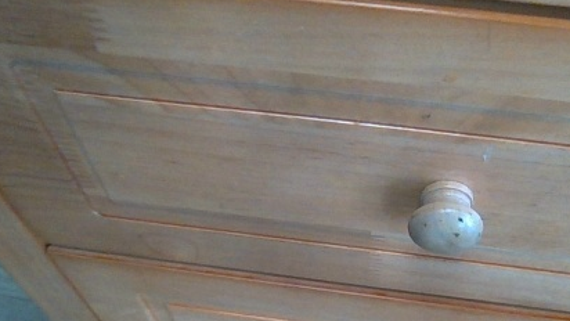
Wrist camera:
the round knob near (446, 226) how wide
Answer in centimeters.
2.2 cm

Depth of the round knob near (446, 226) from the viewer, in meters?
0.178 m

